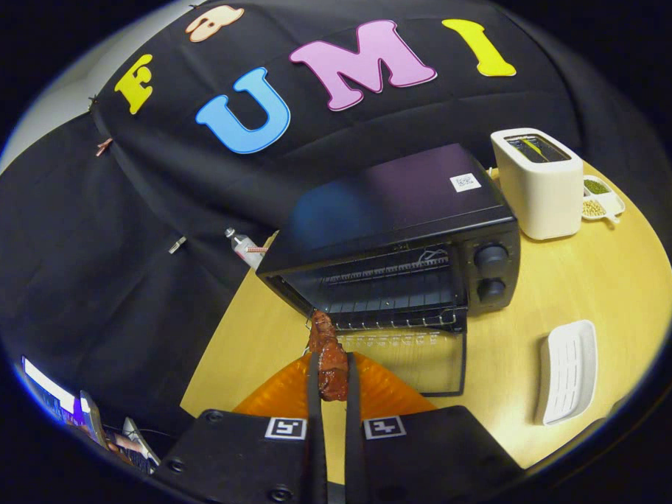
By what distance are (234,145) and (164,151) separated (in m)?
0.34

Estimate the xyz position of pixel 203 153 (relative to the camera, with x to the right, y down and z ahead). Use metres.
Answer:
(-0.477, -0.413, 0.709)

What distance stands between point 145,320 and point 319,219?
0.94 metres

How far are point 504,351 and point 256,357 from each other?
0.46 metres

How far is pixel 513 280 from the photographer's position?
0.22 m

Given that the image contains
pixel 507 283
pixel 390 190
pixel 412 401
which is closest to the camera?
pixel 412 401

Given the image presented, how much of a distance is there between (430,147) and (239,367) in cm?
83.2

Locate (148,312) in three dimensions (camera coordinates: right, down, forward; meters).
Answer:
(-0.782, 0.283, 0.752)

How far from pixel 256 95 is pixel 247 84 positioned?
0.06 m

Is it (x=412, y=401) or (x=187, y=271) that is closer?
(x=412, y=401)

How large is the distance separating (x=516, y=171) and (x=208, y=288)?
116.5 cm

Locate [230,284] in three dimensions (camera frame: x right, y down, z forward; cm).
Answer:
(-49.4, 17.4, 104.4)

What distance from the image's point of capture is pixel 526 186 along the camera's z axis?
0.26 meters

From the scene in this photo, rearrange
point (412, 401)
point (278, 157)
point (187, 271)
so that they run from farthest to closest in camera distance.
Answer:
point (187, 271) → point (278, 157) → point (412, 401)

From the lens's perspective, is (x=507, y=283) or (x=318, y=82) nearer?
(x=507, y=283)

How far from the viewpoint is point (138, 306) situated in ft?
2.39

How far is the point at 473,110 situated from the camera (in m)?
0.48

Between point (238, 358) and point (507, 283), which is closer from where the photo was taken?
point (507, 283)

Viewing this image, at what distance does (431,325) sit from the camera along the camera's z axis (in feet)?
0.99

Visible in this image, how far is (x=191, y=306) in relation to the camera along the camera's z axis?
89.8 centimetres

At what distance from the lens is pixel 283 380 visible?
0.10 meters

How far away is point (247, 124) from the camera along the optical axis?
0.63m

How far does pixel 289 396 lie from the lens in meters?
0.08
